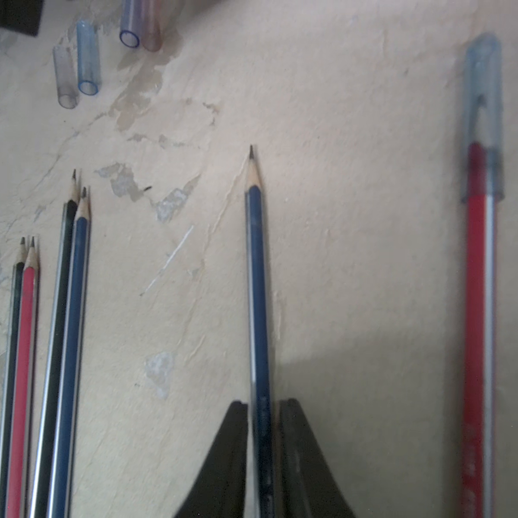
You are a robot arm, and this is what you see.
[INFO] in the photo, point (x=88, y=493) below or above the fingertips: below
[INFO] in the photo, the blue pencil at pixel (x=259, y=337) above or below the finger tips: above
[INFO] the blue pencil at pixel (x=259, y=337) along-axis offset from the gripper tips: 1.9 cm
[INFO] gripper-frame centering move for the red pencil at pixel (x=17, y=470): 12.2 cm to the left, 6.4 cm down
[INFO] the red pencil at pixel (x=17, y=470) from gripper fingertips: 14.0 cm
